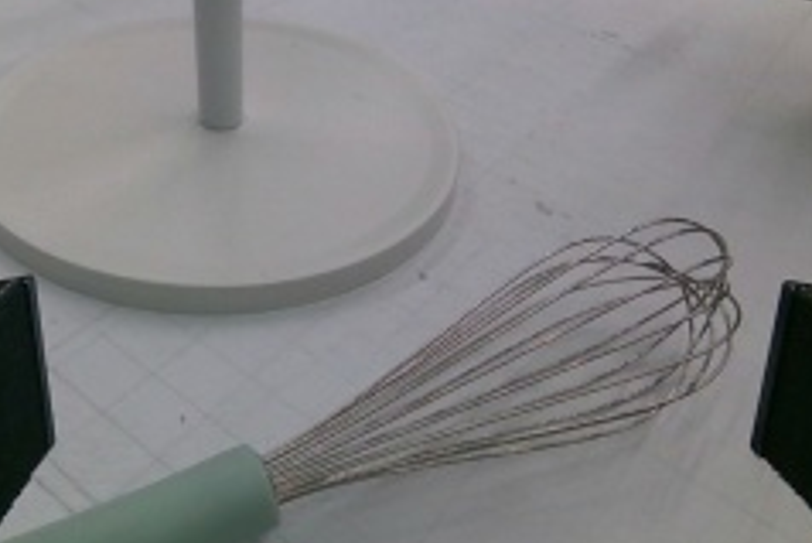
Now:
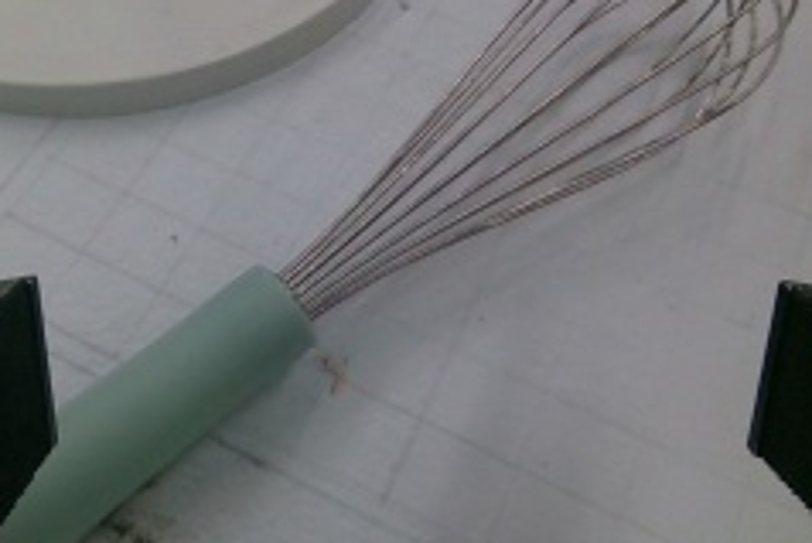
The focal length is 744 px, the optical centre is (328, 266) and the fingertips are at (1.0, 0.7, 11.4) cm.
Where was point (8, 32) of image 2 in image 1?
[100, 232]
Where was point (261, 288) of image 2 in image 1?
[241, 463]
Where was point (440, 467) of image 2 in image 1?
out of view
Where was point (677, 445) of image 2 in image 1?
out of view
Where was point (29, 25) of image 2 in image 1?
[117, 231]
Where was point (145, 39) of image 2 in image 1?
[204, 258]
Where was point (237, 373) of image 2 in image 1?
[201, 534]
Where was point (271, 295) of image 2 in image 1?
[248, 471]
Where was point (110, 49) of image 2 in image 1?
[175, 260]
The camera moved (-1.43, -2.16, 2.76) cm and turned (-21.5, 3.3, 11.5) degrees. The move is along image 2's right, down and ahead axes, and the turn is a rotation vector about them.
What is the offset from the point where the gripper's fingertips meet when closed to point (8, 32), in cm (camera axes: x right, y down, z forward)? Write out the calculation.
In image 1: (100, 232)
Lens distortion: small
Without the rotation = (100, 232) rotated by (21.5, -3.3, -11.5) degrees = (-1, -10)
Parallax in y = -10 - 32 = -42 px
Pixels from centre = -10 - 266 = -276 px
Depth = (focal length * move down - pixels from centre * move ahead) / parallax = (744 * (-2.16) - (-276) * 2.76) / (-42) = (-1607.04 - (-761.76)) / (-42) = -845.28 / (-42) = 20.1 cm
Right of the camera = (x - centre x) * depth / focal length = (8 - 328) * 20.1 / 744 = -8.6 cm
Down from the camera = (y - centre y) * depth / focal length = (32 - 266) * 20.1 / 744 = -6.3 cm
Offset = (right, down, depth) - fingertips = (-8.6, -6.3, 20.1) - (1.0, 0.7, 11.4) = (-9.6, -7.0, 8.7) cm
If I closed now, would that point be between the fingertips? no
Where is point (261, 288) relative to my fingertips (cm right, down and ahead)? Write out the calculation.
In image 1: (241, 463)
Lens distortion: small
Without the rotation = (241, 463) rotated by (21.5, -3.3, -11.5) degrees = (213, 199)
Parallax in y = 199 - 288 = -89 px
Pixels from centre = 199 - 266 = -67 px
Depth = (focal length * move down - pixels from centre * move ahead) / parallax = (744 * (-2.16) - (-67) * 2.76) / (-89) = (-1607.04 - (-184.92)) / (-89) = -1422.12 / (-89) = 16.0 cm
Right of the camera = (x - centre x) * depth / focal length = (261 - 328) * 16.0 / 744 = -1.4 cm
Down from the camera = (y - centre y) * depth / focal length = (288 - 266) * 16.0 / 744 = 0.5 cm
Offset = (right, down, depth) - fingertips = (-1.4, 0.5, 16.0) - (1.0, 0.7, 11.4) = (-2.4, -0.2, 4.6) cm
If I closed now, would that point be between the fingertips? no
